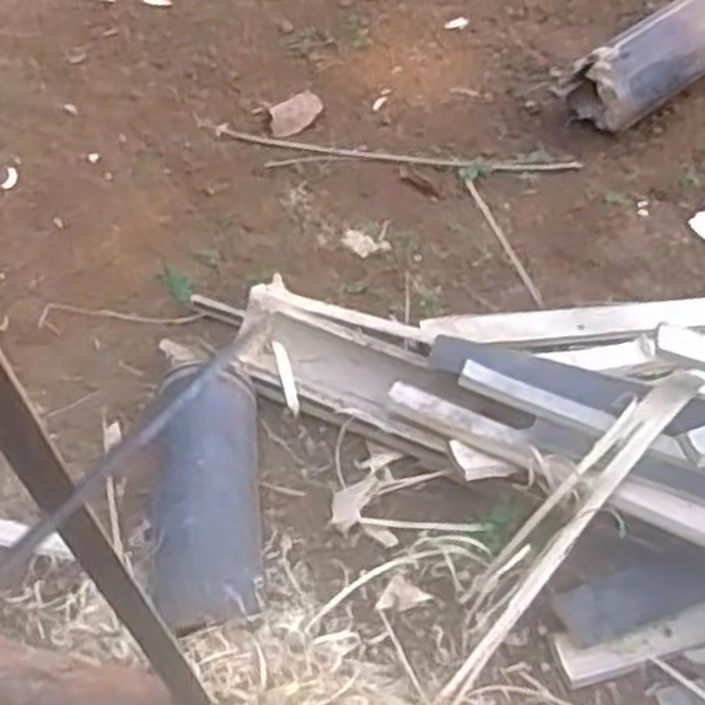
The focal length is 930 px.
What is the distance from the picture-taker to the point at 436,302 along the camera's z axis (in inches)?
39.85

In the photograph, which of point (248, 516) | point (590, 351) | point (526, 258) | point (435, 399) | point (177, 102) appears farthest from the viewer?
point (177, 102)

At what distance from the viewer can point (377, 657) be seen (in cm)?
75.9

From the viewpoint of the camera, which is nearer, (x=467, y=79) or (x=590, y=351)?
(x=590, y=351)

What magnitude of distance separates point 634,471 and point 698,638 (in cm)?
13.9

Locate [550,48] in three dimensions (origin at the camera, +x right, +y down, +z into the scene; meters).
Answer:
(0.282, -0.436, 1.341)

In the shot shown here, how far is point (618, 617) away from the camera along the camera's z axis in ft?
2.511

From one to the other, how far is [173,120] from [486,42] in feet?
1.556

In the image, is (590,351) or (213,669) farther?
(590,351)

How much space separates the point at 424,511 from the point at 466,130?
569 mm

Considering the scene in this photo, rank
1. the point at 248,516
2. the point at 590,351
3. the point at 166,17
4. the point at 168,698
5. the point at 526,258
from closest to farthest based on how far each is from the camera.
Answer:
the point at 168,698
the point at 248,516
the point at 590,351
the point at 526,258
the point at 166,17

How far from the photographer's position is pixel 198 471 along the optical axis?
2.519ft

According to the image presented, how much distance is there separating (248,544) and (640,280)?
57.1cm

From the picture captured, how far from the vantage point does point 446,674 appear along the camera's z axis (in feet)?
2.472

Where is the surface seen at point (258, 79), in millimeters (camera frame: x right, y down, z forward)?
(-128, -374, 1249)

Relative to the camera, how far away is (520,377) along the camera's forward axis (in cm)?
84.9

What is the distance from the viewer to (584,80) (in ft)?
3.921

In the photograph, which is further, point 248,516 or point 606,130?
point 606,130

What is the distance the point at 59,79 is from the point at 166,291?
0.409 meters

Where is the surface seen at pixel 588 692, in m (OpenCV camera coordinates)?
(0.180, 0.260, 0.760)

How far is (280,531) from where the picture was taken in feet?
2.703

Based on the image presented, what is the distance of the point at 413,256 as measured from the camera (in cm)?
105.7

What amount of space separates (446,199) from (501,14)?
1.326ft
